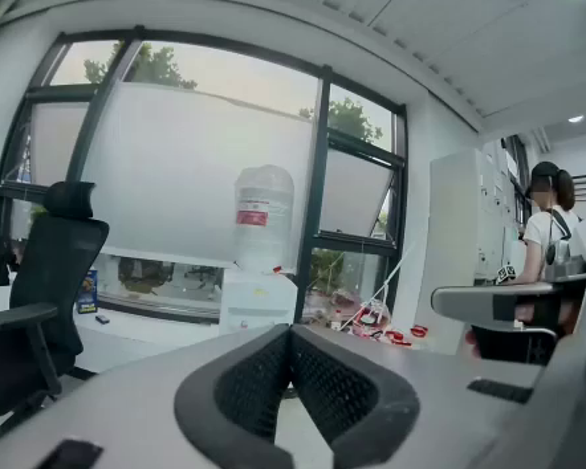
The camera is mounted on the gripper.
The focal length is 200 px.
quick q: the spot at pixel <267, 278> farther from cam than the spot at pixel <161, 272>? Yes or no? No
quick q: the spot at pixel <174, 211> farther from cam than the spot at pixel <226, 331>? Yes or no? Yes
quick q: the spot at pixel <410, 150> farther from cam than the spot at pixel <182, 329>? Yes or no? Yes
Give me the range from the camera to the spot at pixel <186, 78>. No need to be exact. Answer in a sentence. The camera depth at the spot at pixel <186, 78> is 118 cm.
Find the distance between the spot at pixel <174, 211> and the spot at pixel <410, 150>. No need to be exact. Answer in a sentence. In the real scene, the spot at pixel <174, 211> and the spot at pixel <410, 150> are separated by 210 cm, point to point.
